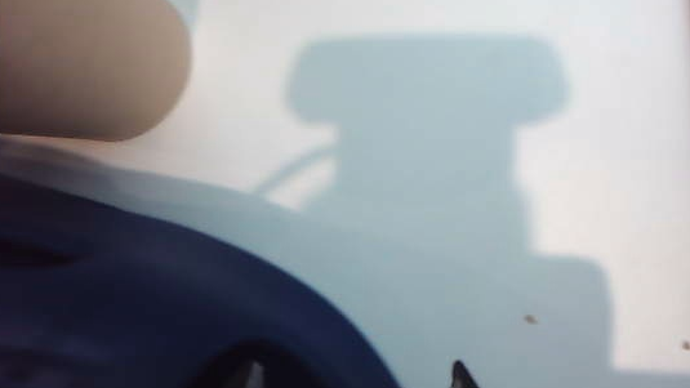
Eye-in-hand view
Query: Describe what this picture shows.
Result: A blurry close view of a pale surface with a large blocky shadow across it, a dark blue curved object at the lower left, a rounded beige object at the upper left, and two dark pointed tips at the bottom edge.
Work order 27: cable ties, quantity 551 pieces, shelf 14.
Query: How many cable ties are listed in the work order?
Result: The work order lists 551 pieces.
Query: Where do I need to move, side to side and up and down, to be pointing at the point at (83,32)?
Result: The move is 63 mm left and 36 mm up.
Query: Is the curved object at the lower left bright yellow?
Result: No, it's dark blue.
